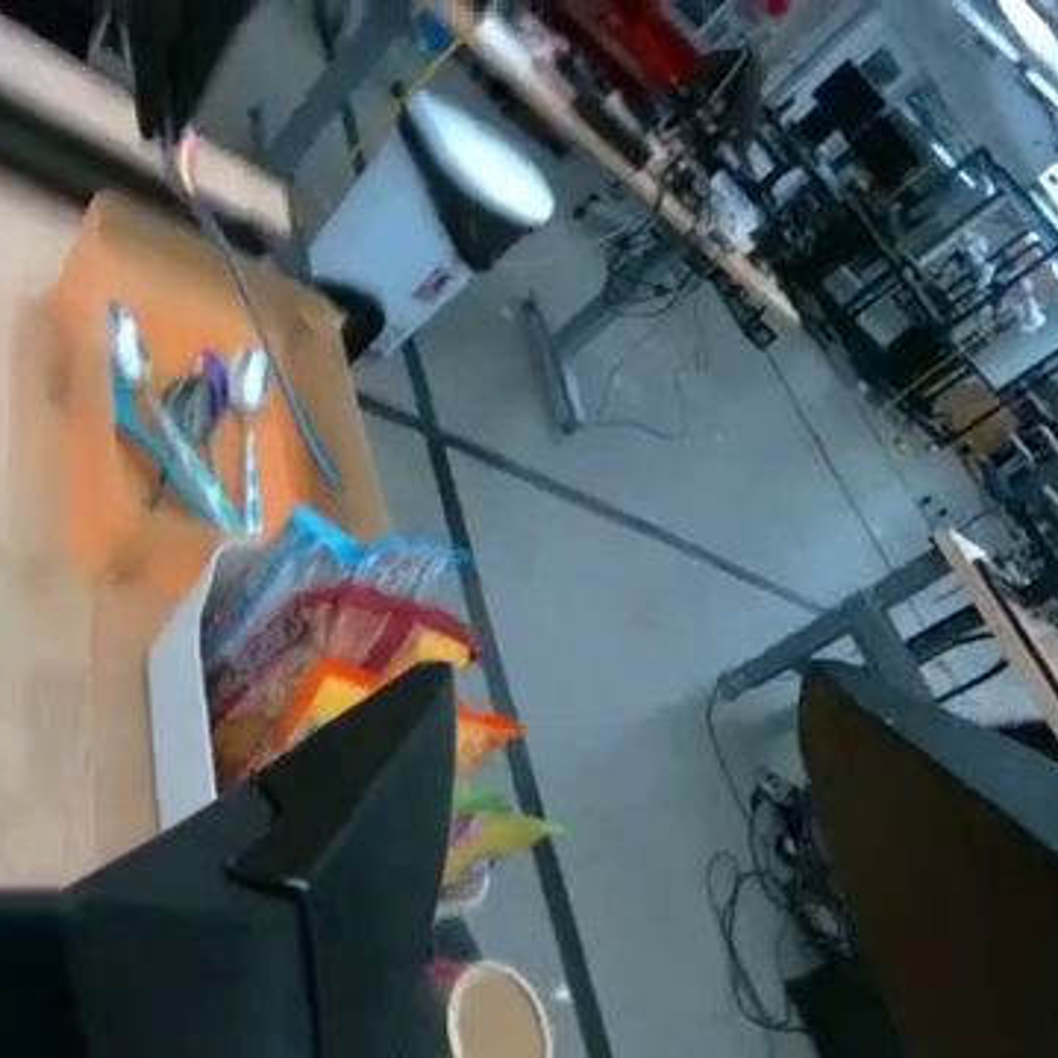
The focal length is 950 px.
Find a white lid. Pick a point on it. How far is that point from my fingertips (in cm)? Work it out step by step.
Where the fingertips would meet: at (625, 698), depth ≈ 10.9 cm
White lid: at (492, 171), depth ≈ 227.7 cm
Ahead = object depth − fingertip depth = 227.7 − 10.9 = 216.8 cm
Right of the fingertips ≈ -10.9 cm
Down from the fingertips ≈ -89.5 cm
Distance = √(ahead² + right² + down²) = √(216.8² + (-10.9)² + (-89.5)²) = 234.8 cm
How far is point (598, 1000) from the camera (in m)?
1.814
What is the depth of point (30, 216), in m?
0.640
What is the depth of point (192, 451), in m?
0.600
